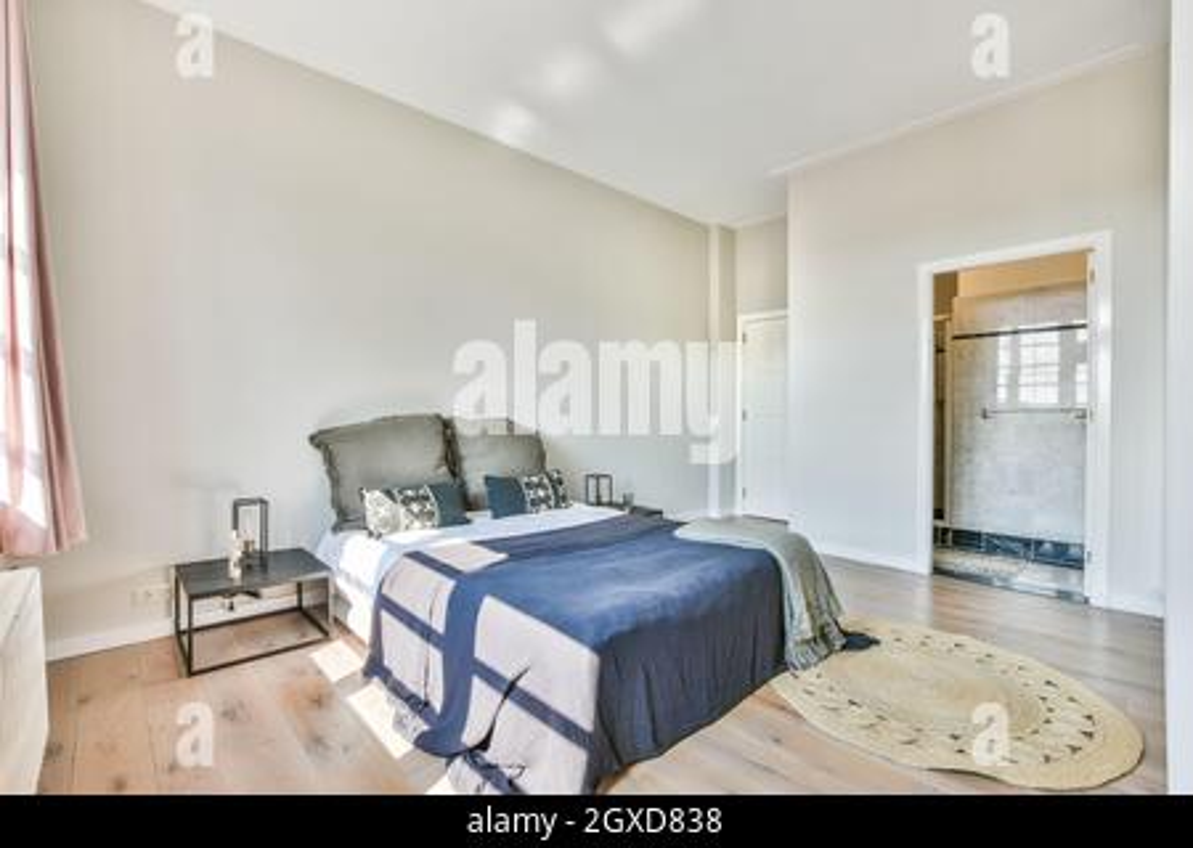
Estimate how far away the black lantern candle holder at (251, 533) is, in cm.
299.0
